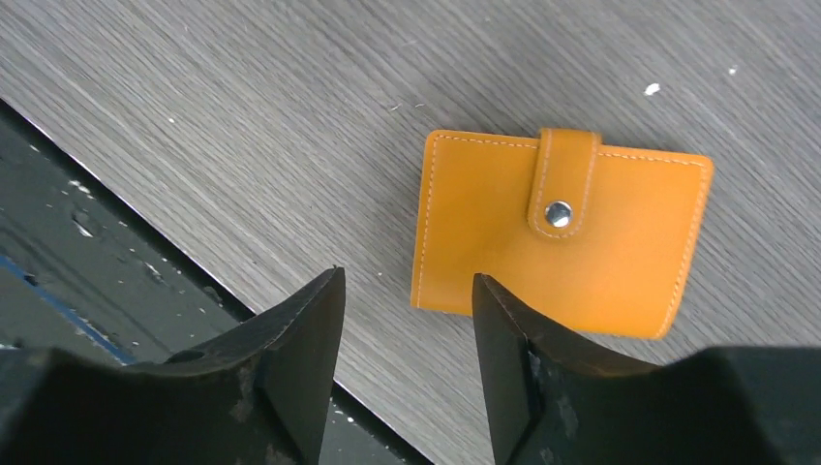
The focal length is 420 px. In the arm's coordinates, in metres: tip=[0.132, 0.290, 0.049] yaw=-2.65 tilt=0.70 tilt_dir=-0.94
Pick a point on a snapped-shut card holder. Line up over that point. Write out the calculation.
Snapped-shut card holder: pixel (557, 212)
Spot straight below the gripper: (411, 266)
Error right in the picture ~ 0.054 m
Error up in the picture ~ 0.023 m
Picture right, in the arm's axes = (cos(yaw), sin(yaw)) = (cos(-2.65), sin(-2.65)) = (-0.882, -0.472)
Picture up, in the arm's axes = (-sin(yaw), cos(yaw)) = (0.472, -0.882)
Move = error right * picture right + error up * picture up = 0.054 * (-0.882, -0.472) + 0.023 * (0.472, -0.882) = (-0.037, -0.046) m
New position = tip + move = (0.132, 0.290) + (-0.037, -0.046) = (0.095, 0.244) m
Distance to move = sqrt((-0.037)**2 + (-0.046)**2) = 0.059 m
Lined up before the move (within 0.02 m)? 0.059 >= 0.02, so no
